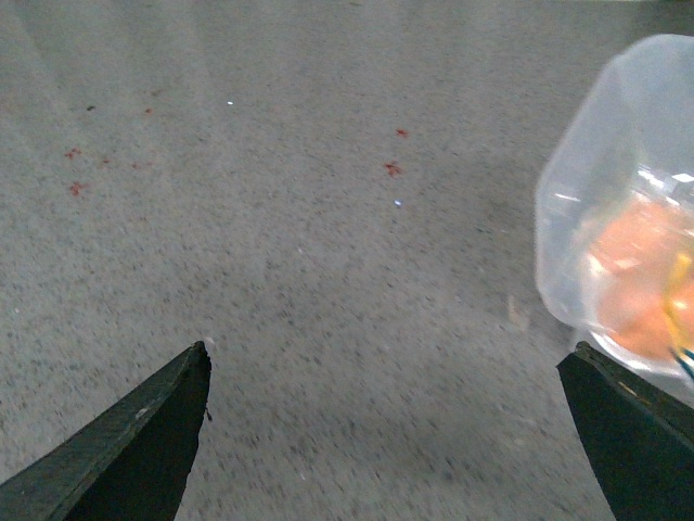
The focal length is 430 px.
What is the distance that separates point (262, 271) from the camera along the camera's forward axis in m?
0.280

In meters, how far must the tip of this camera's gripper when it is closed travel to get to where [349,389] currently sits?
0.131

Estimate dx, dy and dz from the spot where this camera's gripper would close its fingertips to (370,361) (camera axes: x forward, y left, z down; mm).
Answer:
(133, -4, 30)

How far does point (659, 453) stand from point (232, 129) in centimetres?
38.4

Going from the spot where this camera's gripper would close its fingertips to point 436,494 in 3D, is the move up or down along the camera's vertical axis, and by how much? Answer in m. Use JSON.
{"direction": "down", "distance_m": 0.080}

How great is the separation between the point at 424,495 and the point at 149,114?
0.402m

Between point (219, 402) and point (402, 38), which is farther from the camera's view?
point (402, 38)

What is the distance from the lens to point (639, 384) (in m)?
0.083

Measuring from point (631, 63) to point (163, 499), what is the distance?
208 millimetres

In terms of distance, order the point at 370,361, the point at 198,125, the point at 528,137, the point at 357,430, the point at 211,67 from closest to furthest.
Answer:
1. the point at 357,430
2. the point at 370,361
3. the point at 528,137
4. the point at 198,125
5. the point at 211,67

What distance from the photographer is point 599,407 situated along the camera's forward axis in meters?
0.088

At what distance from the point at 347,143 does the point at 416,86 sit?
0.111 meters

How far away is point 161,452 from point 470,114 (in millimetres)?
372

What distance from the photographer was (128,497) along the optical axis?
69mm

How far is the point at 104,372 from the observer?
0.797 feet

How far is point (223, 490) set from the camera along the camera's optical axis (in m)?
0.200

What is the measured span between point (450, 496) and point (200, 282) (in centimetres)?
18.9

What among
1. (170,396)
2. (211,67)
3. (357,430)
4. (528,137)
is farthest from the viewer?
(211,67)

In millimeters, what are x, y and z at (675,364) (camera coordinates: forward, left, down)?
(187, -143, 42)

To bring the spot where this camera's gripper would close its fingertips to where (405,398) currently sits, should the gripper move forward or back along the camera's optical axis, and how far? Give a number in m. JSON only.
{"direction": "forward", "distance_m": 0.119}

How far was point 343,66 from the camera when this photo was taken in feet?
1.473

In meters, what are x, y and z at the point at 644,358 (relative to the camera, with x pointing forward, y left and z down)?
(0.191, -0.133, 0.041)

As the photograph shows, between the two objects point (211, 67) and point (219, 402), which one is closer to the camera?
point (219, 402)

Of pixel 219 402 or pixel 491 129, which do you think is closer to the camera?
pixel 219 402

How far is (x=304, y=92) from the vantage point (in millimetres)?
420

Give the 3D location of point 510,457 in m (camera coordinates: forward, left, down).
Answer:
(0.199, -0.076, 0.088)

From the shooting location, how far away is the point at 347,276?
273 mm
